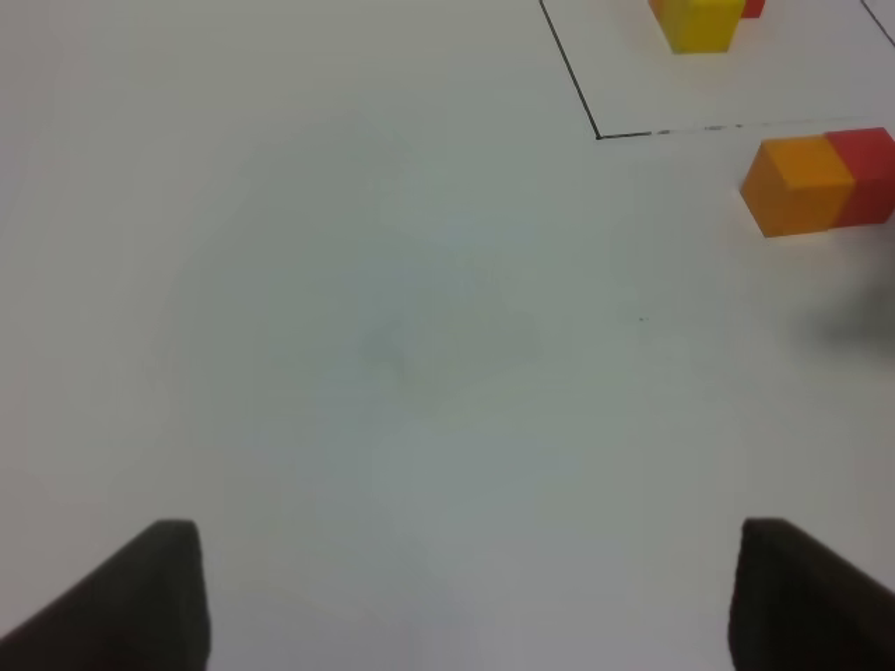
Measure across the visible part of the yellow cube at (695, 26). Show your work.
True span ≈ 4.9 cm
Edge pixels: (662, 26), (736, 26)
Span in the image = 736 - 662 = 74 px
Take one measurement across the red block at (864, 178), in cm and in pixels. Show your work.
True span ≈ 5.2 cm
Edge pixels: (860, 131), (868, 223)
Span in the image = √((868 - 860)² + (223 - 131)²) = 92 px
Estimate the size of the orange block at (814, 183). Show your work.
True span ≈ 6.1 cm
Edge pixels: (741, 191), (854, 180)
Span in the image = √((854 - 741)² + (191 - 180)²) = 114 px
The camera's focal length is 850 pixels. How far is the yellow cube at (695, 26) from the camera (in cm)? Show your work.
Distance = focal length × true span / span in the image = 850 × 4.9 / 74 = 56.3 cm
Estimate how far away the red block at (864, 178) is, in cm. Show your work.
Distance = focal length × true span / span in the image = 850 × 5.2 / 92 = 48.0 cm
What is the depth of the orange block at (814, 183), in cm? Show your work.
Distance = focal length × true span / span in the image = 850 × 6.1 / 114 = 45.5 cm
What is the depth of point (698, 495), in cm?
39.0
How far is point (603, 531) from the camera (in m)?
0.377
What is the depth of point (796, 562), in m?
0.104
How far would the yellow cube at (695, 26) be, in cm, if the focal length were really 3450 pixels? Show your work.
Distance = focal length × true span / span in the image = 3450 × 4.9 / 74 = 228.4 cm
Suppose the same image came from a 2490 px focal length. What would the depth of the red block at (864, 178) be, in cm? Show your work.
Distance = focal length × true span / span in the image = 2490 × 5.2 / 92 = 140.7 cm
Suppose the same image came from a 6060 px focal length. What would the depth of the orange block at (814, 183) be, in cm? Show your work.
Distance = focal length × true span / span in the image = 6060 × 6.1 / 114 = 324.3 cm
